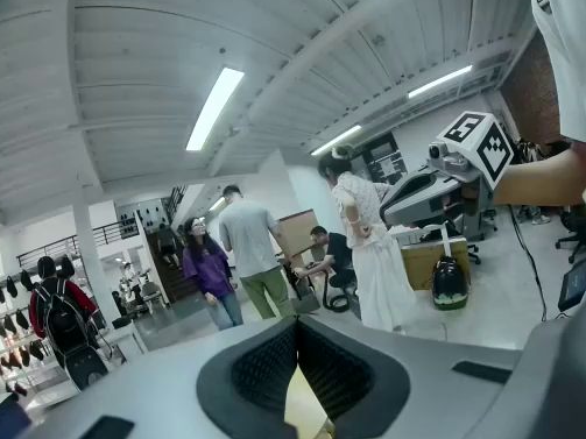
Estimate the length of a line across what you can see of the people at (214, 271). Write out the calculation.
True size ≈ 37.5 cm
Edge pixels: (197, 282), (228, 263)
Apparent size = √((228 - 197)² + (282 - 263)²) = 36 px
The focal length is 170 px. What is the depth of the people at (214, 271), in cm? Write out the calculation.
Distance from the camera = focal length · true size / apparent size = 170 · 37.5 / 36 = 177.1 cm
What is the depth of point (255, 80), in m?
1.604
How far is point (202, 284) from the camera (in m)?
1.638
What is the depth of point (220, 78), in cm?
108.0
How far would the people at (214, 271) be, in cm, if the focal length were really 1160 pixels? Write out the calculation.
Distance from the camera = focal length · true size / apparent size = 1160 · 37.5 / 36 = 1208.3 cm
